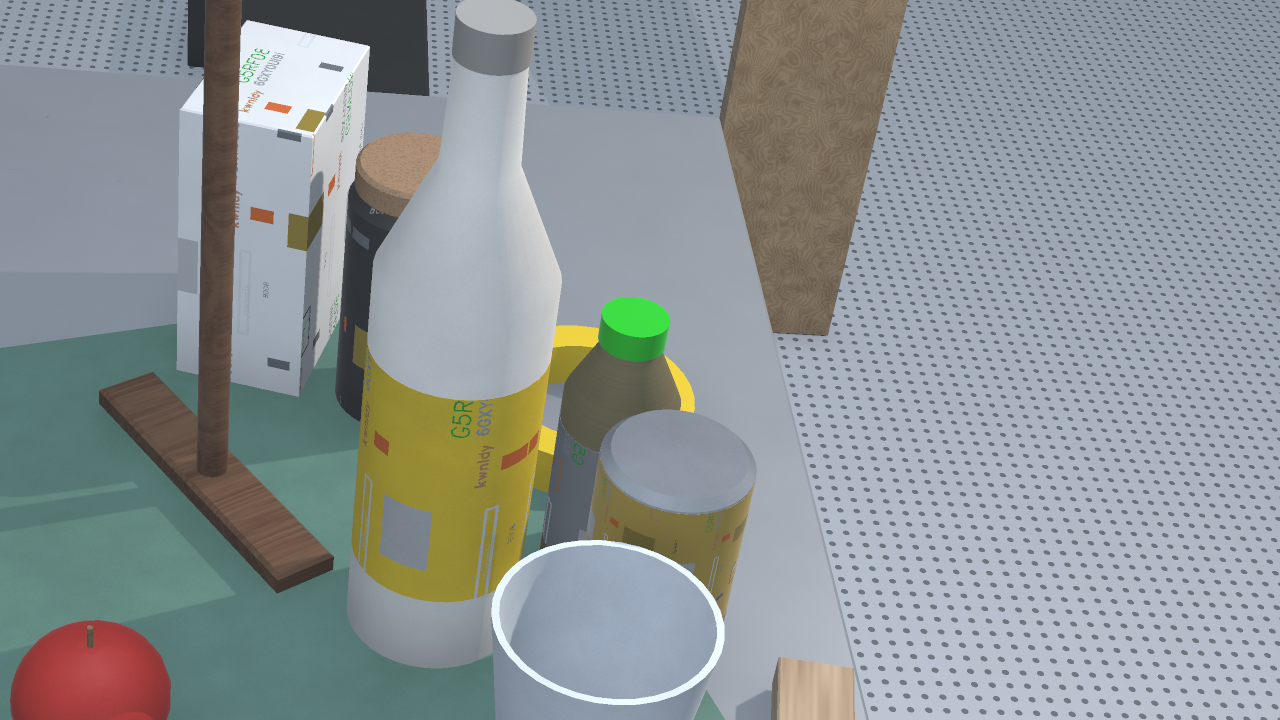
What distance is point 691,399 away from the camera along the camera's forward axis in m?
1.059

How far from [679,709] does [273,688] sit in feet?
0.667

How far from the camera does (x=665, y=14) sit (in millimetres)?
3349

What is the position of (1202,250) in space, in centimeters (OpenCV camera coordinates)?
(80.8, -15.7, 298.9)

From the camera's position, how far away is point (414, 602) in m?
0.892

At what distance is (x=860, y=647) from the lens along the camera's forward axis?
2223 millimetres

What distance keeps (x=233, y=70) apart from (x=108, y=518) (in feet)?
0.771

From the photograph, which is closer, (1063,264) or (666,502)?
(666,502)

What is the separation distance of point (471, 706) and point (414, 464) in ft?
0.395

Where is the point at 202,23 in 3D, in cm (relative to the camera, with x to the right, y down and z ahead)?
(-62.3, -47.9, 296.2)

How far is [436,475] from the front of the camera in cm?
85.0

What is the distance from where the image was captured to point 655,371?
90.8 centimetres

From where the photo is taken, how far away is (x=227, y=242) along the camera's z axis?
902 mm

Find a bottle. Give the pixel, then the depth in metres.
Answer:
(455, 368), 0.817 metres

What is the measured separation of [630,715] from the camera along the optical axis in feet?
2.530

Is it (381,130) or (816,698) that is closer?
(816,698)

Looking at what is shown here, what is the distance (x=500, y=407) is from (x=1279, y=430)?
2.020 metres

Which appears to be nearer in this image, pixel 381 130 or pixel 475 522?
pixel 475 522
